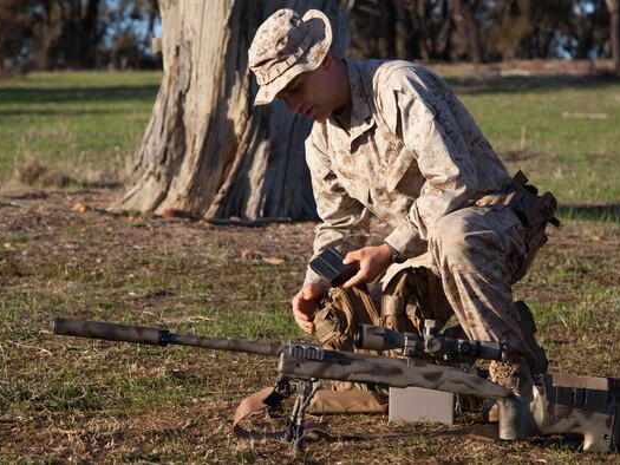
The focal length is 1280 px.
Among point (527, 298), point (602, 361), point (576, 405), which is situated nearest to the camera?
point (576, 405)

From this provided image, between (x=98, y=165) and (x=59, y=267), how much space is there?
6610 mm

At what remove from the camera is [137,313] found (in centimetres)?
732

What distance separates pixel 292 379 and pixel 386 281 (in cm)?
86

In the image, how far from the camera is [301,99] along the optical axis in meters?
4.90

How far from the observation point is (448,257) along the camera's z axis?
472cm

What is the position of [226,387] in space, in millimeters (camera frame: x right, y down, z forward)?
(-374, 693, 5725)

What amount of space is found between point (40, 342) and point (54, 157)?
33.7ft

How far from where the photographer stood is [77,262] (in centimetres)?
870

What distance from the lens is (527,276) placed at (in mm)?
8534

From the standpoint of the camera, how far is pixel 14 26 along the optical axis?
46198 millimetres

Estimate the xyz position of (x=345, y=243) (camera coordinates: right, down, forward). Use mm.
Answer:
(149, 47, 5381)

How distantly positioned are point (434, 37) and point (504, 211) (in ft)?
187

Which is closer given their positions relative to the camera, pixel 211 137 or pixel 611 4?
pixel 211 137

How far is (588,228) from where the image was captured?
10568 mm

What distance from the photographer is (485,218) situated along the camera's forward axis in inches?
189

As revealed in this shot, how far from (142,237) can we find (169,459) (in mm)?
5032

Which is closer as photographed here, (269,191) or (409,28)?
(269,191)

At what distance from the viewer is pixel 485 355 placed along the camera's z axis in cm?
453

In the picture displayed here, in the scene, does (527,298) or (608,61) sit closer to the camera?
(527,298)

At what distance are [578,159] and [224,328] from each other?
10918 millimetres

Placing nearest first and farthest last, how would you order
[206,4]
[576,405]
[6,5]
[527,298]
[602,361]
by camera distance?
[576,405] < [602,361] < [527,298] < [206,4] < [6,5]

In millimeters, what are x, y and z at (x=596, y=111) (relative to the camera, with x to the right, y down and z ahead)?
(6001, -2531, 26693)
